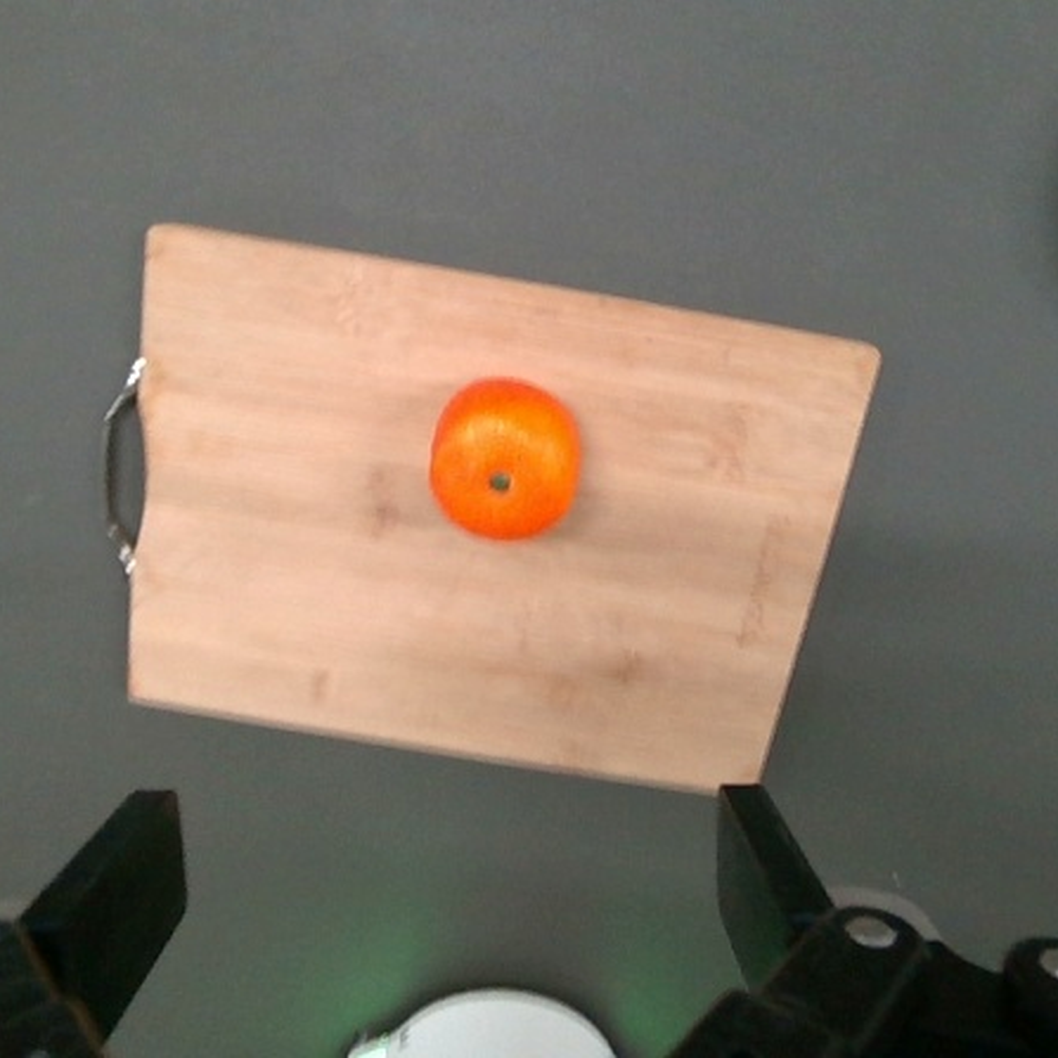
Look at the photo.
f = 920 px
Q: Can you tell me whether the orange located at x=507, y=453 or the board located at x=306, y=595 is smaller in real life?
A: the orange
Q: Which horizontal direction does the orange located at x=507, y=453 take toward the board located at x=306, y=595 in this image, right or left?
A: left
